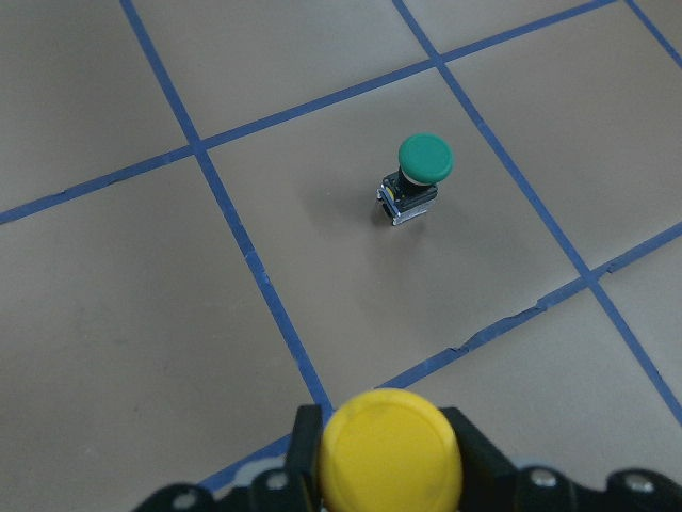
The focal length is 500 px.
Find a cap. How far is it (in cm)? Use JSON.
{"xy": [389, 452], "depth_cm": 13.3}
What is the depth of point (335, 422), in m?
0.141
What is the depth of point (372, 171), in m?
0.418
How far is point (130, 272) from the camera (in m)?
0.368
